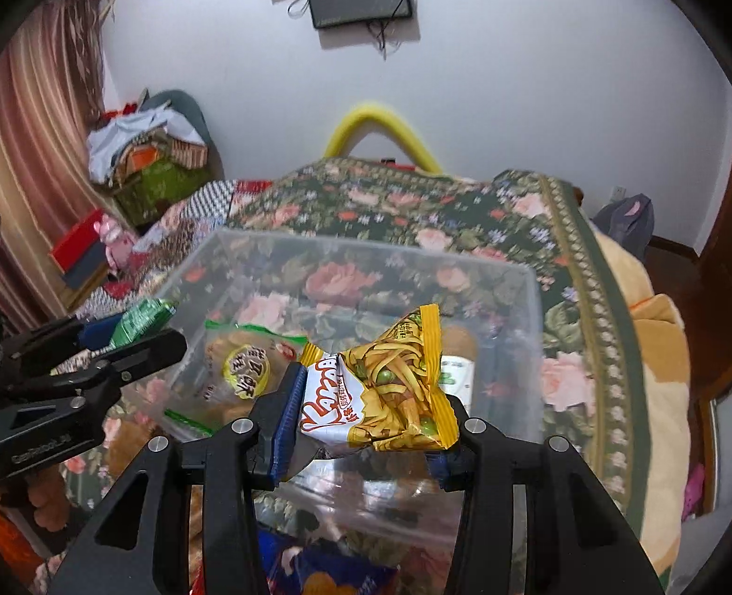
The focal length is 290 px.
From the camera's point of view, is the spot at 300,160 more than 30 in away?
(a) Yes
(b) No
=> a
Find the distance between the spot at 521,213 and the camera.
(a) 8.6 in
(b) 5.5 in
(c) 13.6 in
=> c
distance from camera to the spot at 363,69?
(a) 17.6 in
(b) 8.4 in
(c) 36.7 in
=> c
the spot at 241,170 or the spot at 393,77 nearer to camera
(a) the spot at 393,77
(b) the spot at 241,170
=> a
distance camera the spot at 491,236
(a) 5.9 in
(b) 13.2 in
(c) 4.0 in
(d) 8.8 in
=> b
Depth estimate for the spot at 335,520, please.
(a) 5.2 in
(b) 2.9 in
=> a
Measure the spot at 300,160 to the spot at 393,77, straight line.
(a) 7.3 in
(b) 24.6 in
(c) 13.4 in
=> b
